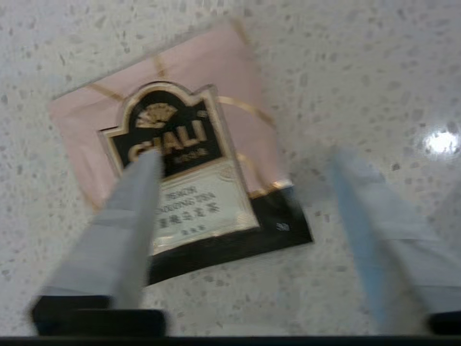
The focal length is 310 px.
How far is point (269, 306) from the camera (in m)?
0.134
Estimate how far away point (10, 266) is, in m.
0.149
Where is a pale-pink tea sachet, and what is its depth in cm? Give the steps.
Location: (196, 67)
Endpoints: (141, 59), (225, 262)
Size in the image = √((225 − 141)² + (262 − 59)²) = 220 px
Actual size ≈ 8.7 cm
Depth = focal length × actual size ÷ size in the image = 310 × 8.7 ÷ 220 = 12.3 cm
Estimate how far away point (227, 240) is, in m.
0.124
